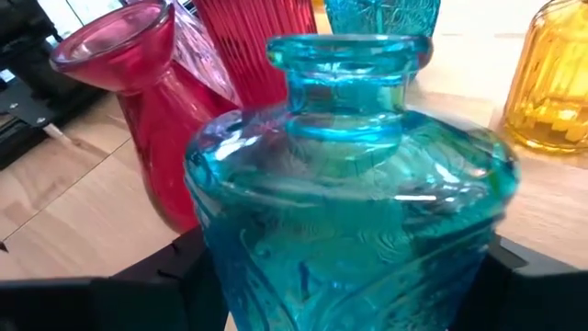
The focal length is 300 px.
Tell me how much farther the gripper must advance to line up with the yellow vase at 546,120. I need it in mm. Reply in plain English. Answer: It's 79 mm.
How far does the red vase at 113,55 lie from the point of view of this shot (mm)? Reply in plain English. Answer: It's about 94 mm away.
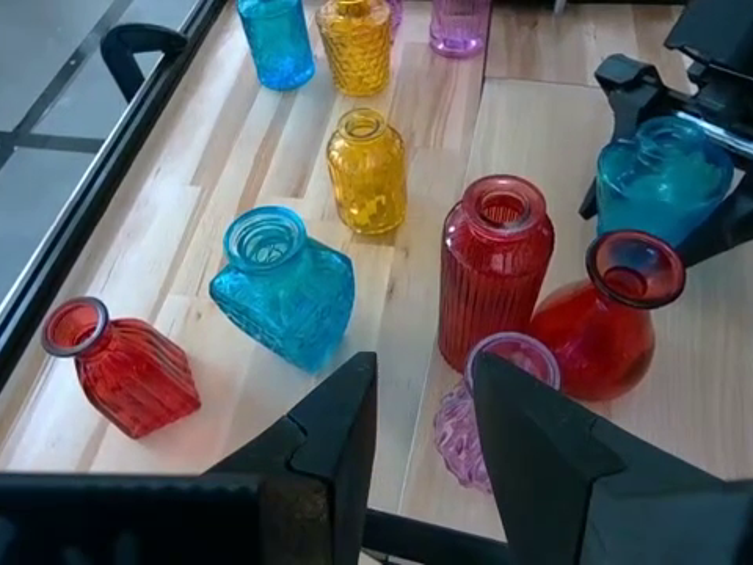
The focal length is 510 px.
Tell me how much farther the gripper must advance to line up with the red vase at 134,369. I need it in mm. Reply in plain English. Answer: It's 174 mm.
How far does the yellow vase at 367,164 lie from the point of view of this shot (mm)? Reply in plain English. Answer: It's about 372 mm away.
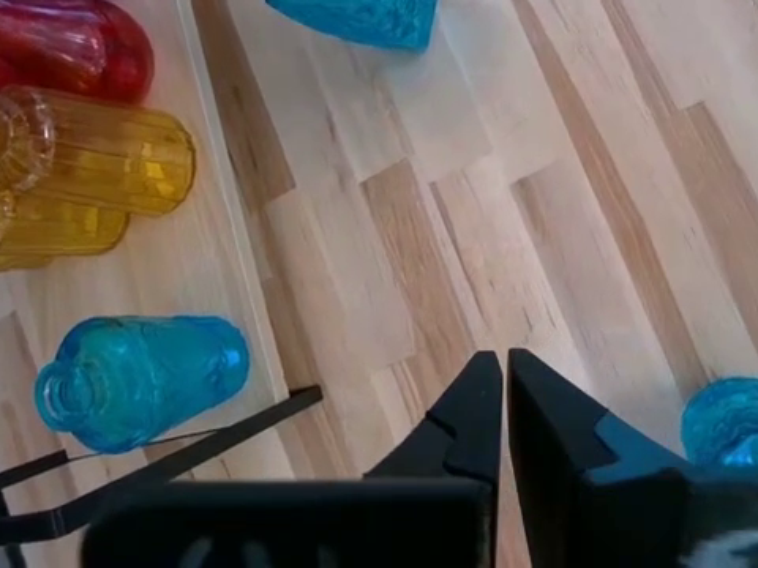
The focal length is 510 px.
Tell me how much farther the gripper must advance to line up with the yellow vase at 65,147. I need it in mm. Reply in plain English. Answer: It's 165 mm.
